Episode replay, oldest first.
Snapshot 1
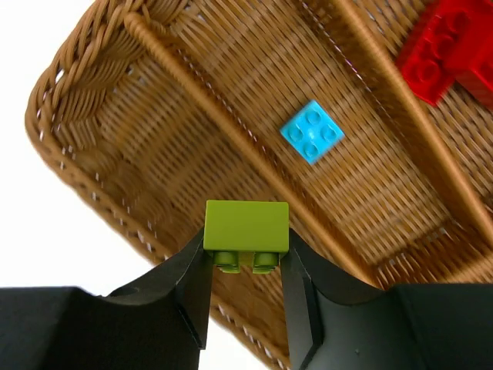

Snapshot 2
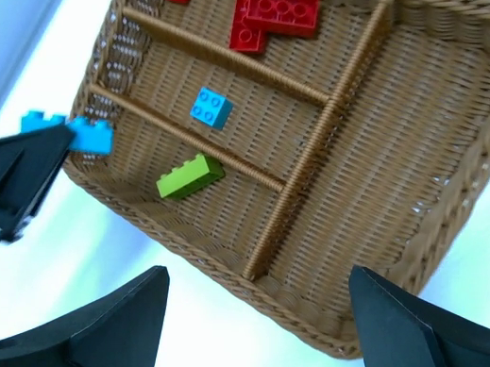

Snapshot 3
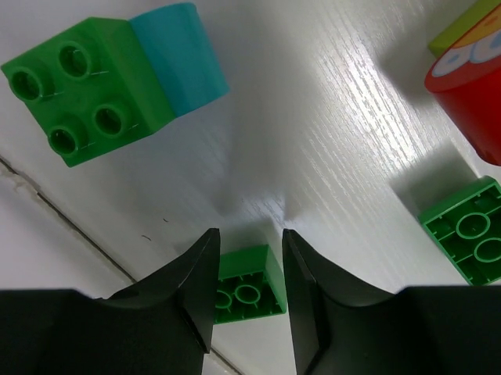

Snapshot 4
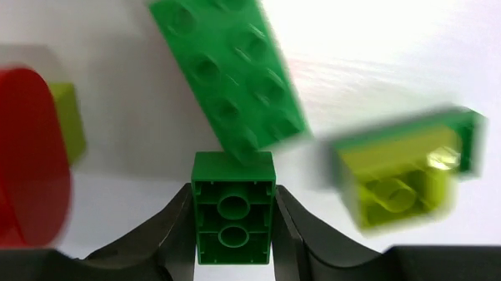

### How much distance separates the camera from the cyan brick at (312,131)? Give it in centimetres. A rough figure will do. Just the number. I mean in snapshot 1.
21

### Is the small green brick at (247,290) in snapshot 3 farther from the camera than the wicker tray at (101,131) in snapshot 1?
no

